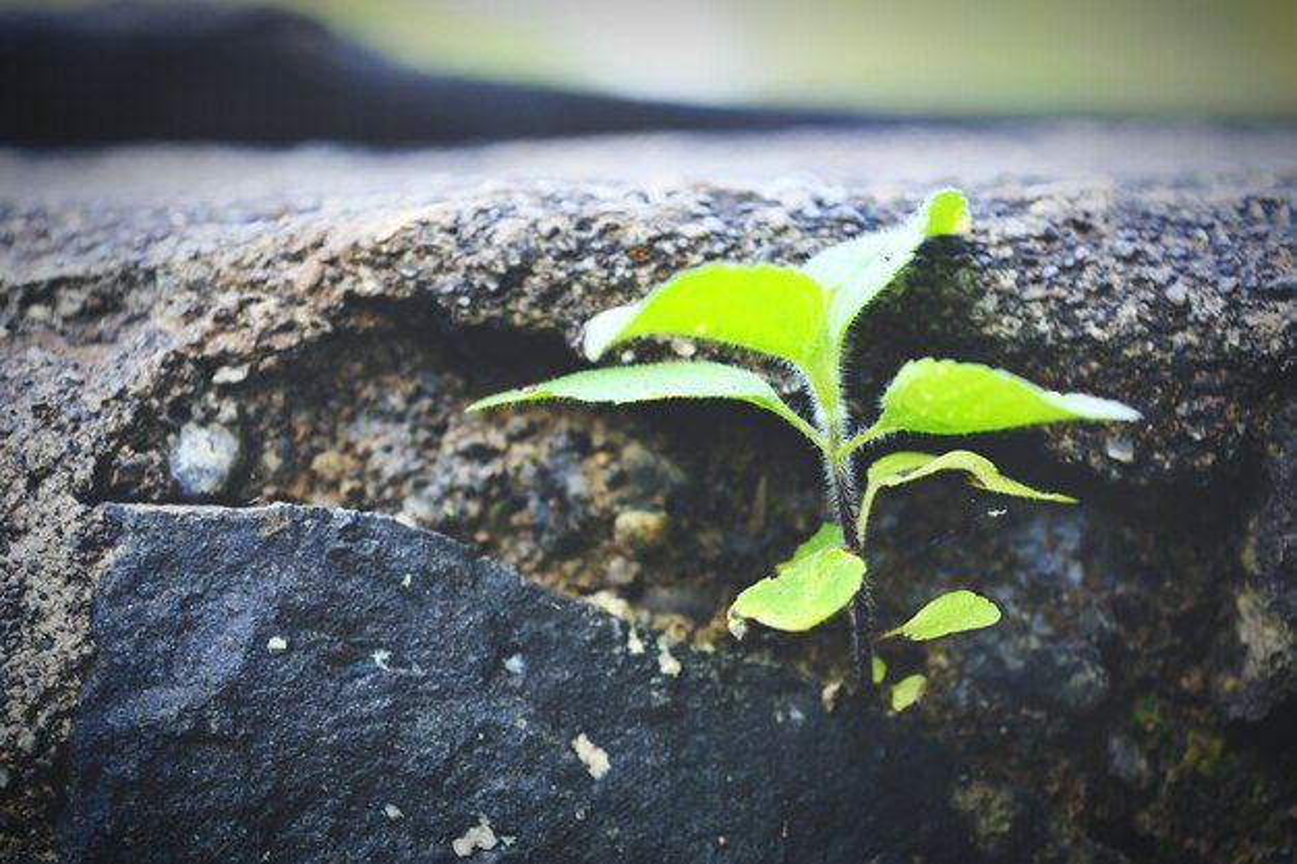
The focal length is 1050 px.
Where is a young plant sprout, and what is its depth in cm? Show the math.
Position in the image: (817, 357)
Edges: (668, 282), (997, 612)
Apparent size = √((997 − 668)² + (612 − 282)²) = 466 px
Real size ≈ 5.0 cm
Distance = focal length × real size / apparent size = 1050 × 5.0 / 466 = 11.3 cm
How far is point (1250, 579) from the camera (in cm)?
14.6
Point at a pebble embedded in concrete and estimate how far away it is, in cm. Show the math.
Position in the image: (204, 461)
Edges: (185, 498), (220, 425)
Apparent size = √((220 − 185)² + (498 − 425)²) = 81 px
Real size ≈ 1.1 cm
Distance = focal length × real size / apparent size = 1050 × 1.1 / 81 = 14.3 cm
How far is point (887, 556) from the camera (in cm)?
14.9
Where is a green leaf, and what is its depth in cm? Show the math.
Position in the image: (655, 388)
Edges: (473, 405), (817, 434)
Apparent size = √((817 − 473)² + (434 − 405)²) = 345 px
Real size ≈ 3.9 cm
Distance = focal length × real size / apparent size = 1050 × 3.9 / 345 = 11.9 cm
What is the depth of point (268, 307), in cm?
14.7
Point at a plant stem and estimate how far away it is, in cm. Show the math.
Position in the image: (865, 591)
Edges: (840, 458), (869, 684)
Apparent size = √((869 − 840)² + (684 − 458)²) = 228 px
Real size ≈ 2.8 cm
Distance = focal length × real size / apparent size = 1050 × 2.8 / 228 = 12.9 cm
